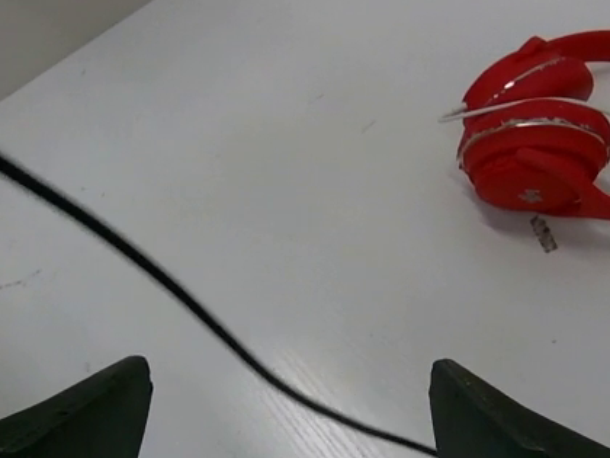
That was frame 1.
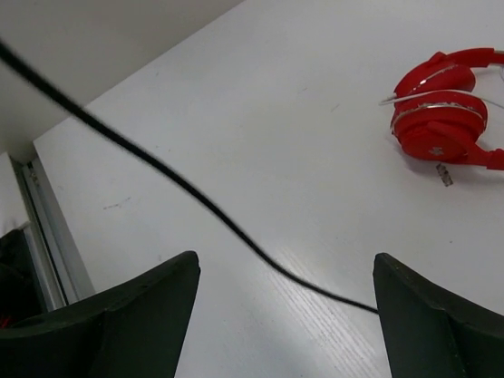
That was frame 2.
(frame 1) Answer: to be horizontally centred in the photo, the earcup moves left.
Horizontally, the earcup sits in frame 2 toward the right.
